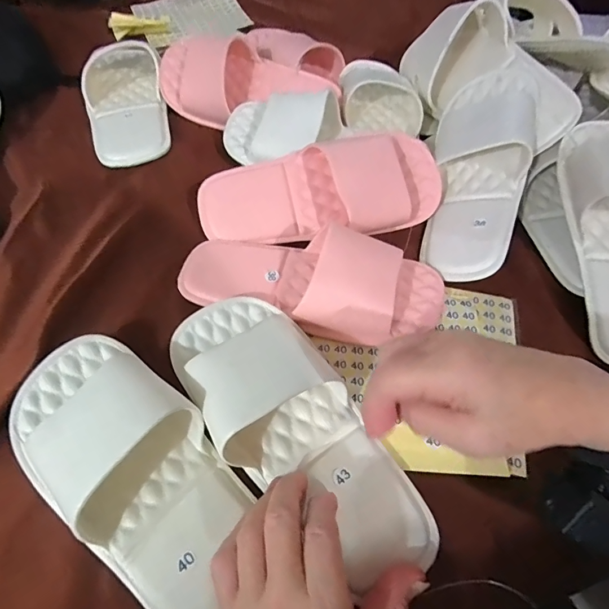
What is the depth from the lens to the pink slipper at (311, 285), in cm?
35.7
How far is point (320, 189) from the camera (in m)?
0.36
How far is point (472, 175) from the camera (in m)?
0.38
